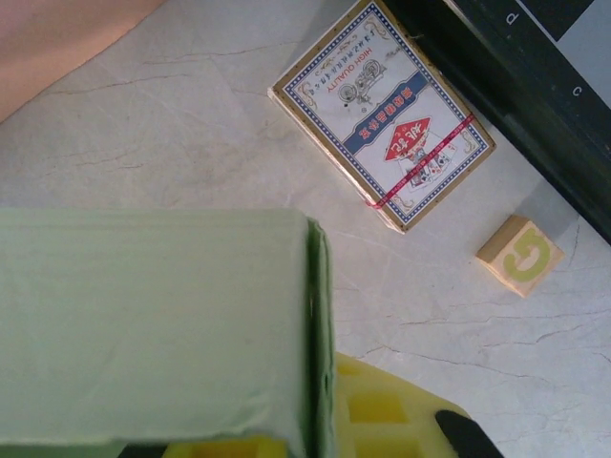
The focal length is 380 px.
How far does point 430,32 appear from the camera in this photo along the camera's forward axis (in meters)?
0.157

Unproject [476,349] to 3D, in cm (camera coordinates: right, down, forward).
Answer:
(9.9, 6.8, 21.1)

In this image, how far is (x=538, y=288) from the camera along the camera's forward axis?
20.7 centimetres

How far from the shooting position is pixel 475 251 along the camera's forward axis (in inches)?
7.83

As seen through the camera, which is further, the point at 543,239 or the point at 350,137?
the point at 543,239

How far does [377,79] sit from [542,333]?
17.1 cm

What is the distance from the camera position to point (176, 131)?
173 mm

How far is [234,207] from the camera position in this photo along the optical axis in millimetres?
181

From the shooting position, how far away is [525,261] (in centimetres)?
18.7

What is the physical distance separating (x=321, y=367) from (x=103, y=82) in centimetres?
15.8

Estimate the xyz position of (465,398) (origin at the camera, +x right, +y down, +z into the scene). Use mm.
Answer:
(95, 98, 216)

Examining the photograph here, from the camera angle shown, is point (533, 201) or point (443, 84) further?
point (533, 201)

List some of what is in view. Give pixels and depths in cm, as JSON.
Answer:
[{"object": "card pack", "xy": [382, 114], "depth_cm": 16.2}, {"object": "lettered block", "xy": [520, 256], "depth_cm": 18.6}]

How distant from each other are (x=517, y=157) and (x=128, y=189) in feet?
0.636

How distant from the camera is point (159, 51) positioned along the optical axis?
165mm

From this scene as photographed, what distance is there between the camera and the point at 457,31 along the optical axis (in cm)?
14.5

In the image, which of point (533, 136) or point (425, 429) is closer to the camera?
point (425, 429)

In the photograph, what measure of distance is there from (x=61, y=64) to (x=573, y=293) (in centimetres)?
27.9
